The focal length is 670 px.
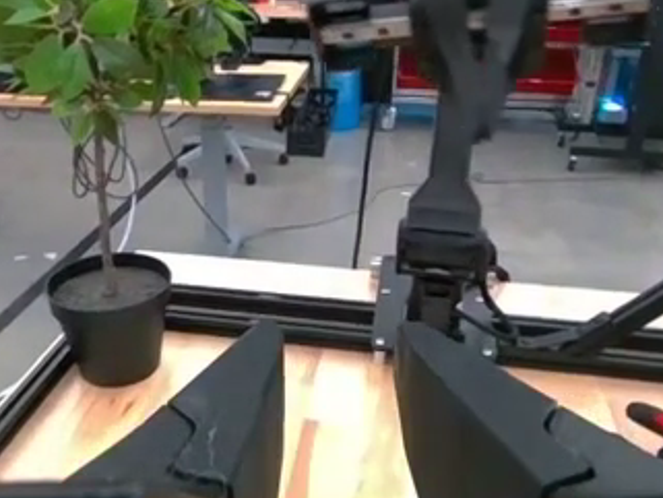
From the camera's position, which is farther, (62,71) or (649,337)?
(649,337)

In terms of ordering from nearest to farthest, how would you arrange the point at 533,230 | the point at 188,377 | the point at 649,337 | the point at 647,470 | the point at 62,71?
1. the point at 647,470
2. the point at 62,71
3. the point at 188,377
4. the point at 649,337
5. the point at 533,230

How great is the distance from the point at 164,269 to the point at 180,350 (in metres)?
0.092

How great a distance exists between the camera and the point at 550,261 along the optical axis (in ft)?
9.404

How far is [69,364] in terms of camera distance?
66.6cm

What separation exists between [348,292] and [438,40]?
19.68 inches

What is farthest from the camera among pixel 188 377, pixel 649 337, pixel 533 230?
pixel 533 230

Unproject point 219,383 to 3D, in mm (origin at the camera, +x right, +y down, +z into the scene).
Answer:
(-14, 16, 81)

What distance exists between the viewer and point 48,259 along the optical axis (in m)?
2.698

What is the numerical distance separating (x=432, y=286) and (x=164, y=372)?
0.286 m

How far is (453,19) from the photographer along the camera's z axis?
347 mm

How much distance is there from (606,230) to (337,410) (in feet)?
9.354

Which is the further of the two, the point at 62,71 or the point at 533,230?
the point at 533,230

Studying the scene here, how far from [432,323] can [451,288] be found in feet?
0.136

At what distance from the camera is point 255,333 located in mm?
100

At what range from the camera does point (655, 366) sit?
0.688 metres

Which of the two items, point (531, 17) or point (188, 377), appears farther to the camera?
point (188, 377)

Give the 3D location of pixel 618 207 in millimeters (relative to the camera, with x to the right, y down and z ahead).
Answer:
(1430, -208, 3450)

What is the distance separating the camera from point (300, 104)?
2400 mm

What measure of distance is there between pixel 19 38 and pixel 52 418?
33.7cm

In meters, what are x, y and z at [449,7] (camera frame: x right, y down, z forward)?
(0.060, -0.124, 0.347)

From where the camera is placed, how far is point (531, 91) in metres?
4.645

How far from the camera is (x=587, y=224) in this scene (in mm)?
3245
